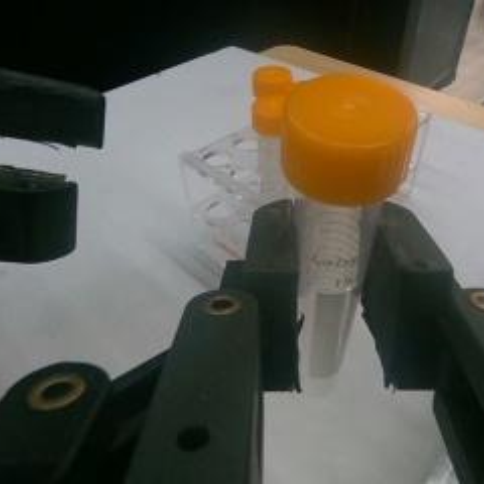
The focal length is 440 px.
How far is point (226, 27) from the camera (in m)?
1.055
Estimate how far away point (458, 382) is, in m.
0.074
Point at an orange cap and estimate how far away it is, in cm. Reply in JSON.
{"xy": [349, 117], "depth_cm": 5.9}
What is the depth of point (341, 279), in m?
0.084
